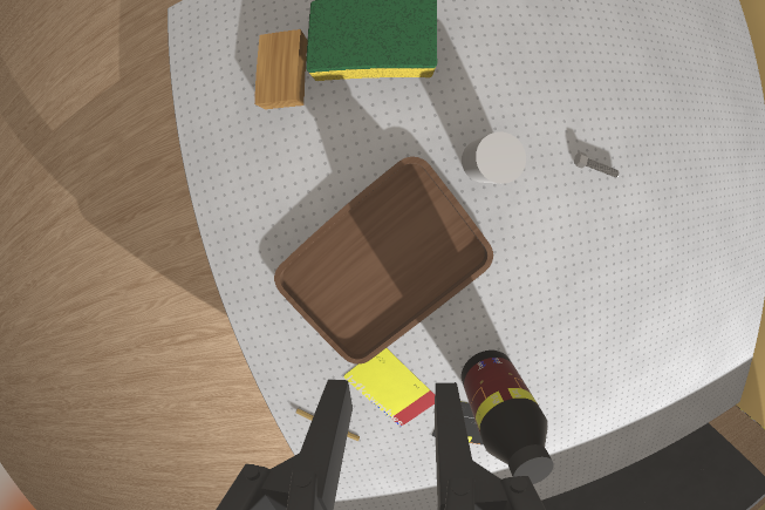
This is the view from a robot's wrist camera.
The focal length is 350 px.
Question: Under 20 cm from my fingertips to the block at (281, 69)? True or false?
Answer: False

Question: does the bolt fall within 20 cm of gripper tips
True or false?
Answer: False

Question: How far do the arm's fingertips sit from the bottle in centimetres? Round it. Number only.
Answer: 15

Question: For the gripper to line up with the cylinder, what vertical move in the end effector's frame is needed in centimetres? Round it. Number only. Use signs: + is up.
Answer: 6

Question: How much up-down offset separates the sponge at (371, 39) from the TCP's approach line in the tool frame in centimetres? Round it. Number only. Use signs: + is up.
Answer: 15

